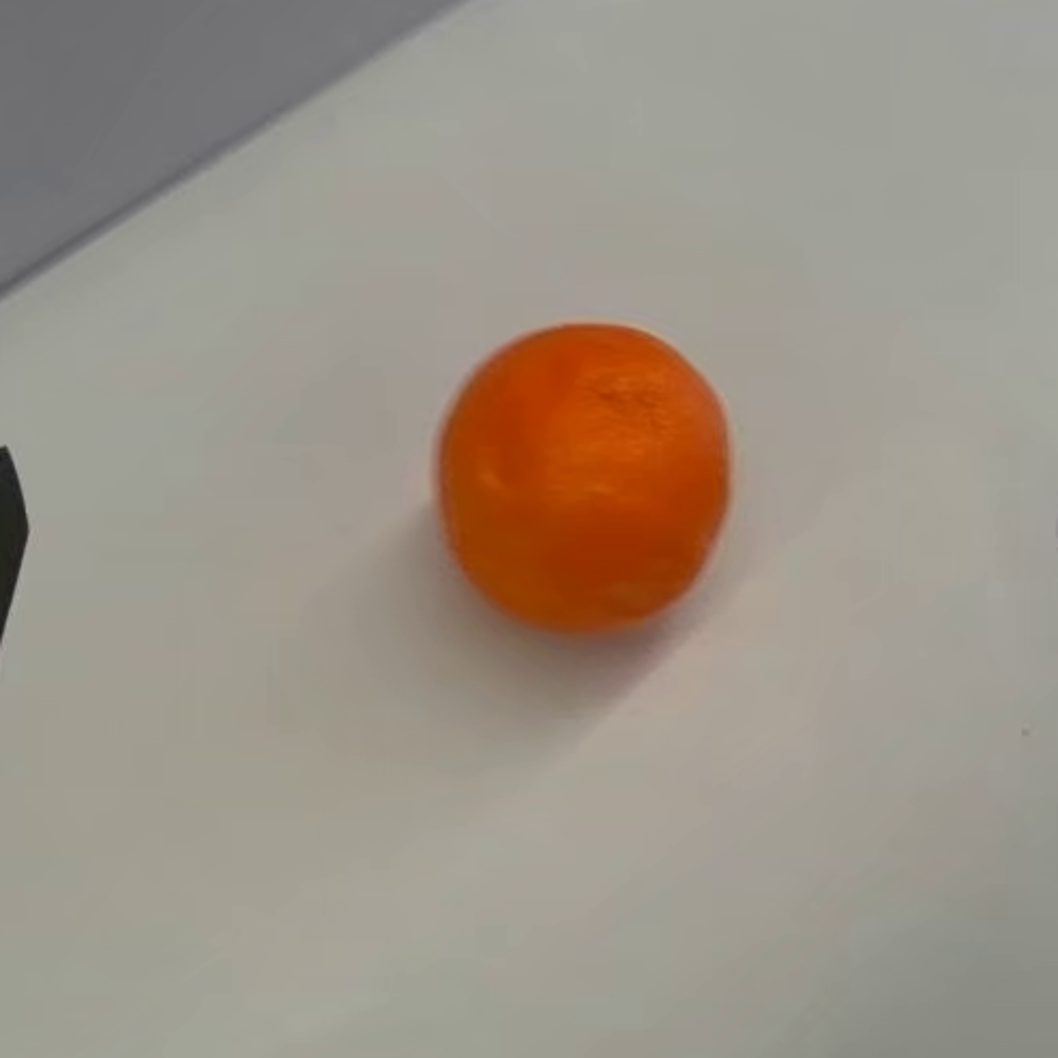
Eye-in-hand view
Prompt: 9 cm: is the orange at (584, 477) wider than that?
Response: Nope.

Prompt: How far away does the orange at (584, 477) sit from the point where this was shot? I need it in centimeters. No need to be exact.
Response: Close to 32 cm.

